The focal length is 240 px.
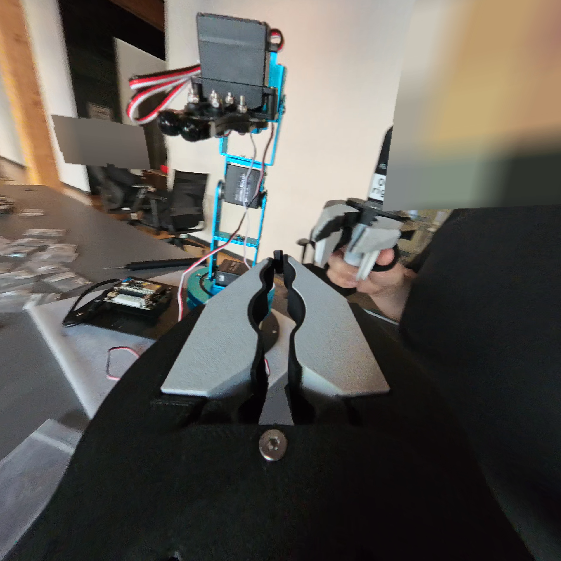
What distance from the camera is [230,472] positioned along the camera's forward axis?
4.6 centimetres

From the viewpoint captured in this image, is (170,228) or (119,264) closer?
(119,264)

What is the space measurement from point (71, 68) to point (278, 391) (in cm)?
585.3

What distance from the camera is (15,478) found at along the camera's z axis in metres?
0.177

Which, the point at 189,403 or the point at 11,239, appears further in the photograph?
the point at 11,239

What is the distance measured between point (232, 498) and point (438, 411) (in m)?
0.052

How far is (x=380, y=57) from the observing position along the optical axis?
1823mm

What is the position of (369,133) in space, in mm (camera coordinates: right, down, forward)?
(758, -1255, 2012)

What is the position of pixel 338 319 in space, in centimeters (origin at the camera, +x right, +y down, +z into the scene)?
(2.1, 1.5, 8.7)

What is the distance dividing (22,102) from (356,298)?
11.248 ft

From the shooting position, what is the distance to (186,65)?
2.648m

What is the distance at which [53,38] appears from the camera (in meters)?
3.543

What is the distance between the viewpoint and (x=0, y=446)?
0.630 feet

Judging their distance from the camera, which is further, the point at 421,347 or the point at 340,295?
the point at 421,347

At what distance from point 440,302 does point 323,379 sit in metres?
0.282

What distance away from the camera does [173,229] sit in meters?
2.549

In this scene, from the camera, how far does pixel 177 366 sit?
71 millimetres

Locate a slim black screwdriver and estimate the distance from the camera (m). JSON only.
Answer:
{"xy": [157, 265], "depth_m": 0.485}
